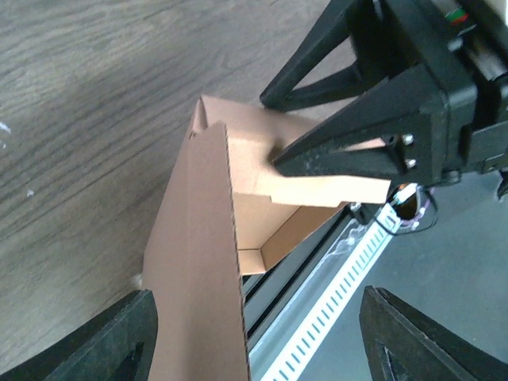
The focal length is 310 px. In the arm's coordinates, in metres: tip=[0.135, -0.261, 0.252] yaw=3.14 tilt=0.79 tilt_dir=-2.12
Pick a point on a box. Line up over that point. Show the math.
Box: pixel (226, 167)
Spot straight below the gripper: (148, 278)
Error right in the image: about -0.002 m
Error up in the image: about 0.051 m
Image right, in the arm's axes = (cos(yaw), sin(yaw)) = (cos(3.14), sin(3.14)) = (-1.000, 0.002)
Image up, in the arm's axes = (-sin(yaw), cos(yaw)) = (-0.002, -1.000)
Move = error right * image right + error up * image up = -0.002 * (-1.000, 0.002) + 0.051 * (-0.002, -1.000) = (0.002, -0.051) m
Goal = tip + move = (0.135, -0.261) + (0.002, -0.051) = (0.137, -0.312) m
Distance to move = sqrt(0.002^2 + (-0.051)^2) = 0.051 m
Lined up to begin with (within 0.02 m)? 0.051 >= 0.02, so no
